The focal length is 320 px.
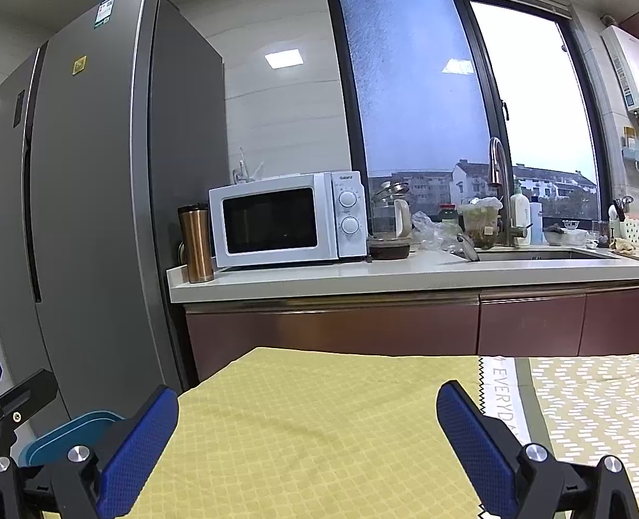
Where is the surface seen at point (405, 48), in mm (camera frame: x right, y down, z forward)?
(422, -1033, 1260)

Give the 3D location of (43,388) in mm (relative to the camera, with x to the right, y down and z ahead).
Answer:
(-149, 64, 113)

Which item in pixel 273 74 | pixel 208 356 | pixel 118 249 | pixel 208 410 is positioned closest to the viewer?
pixel 208 410

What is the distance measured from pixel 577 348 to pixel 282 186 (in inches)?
37.92

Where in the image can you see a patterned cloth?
(626, 433)

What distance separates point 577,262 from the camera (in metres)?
0.68

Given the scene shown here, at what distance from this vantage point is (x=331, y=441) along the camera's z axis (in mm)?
272

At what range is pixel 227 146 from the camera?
1266 millimetres

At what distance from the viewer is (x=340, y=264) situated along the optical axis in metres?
0.89

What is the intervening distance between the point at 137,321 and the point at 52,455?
0.41 meters

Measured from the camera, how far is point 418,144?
1.32 metres

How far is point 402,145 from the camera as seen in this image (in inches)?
52.34

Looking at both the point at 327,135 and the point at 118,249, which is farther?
the point at 327,135

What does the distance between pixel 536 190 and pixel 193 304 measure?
1588 mm

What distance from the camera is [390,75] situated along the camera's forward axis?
1.29 meters

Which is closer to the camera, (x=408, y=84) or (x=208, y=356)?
(x=208, y=356)

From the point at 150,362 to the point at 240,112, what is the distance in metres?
1.06

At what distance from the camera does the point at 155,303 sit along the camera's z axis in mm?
710
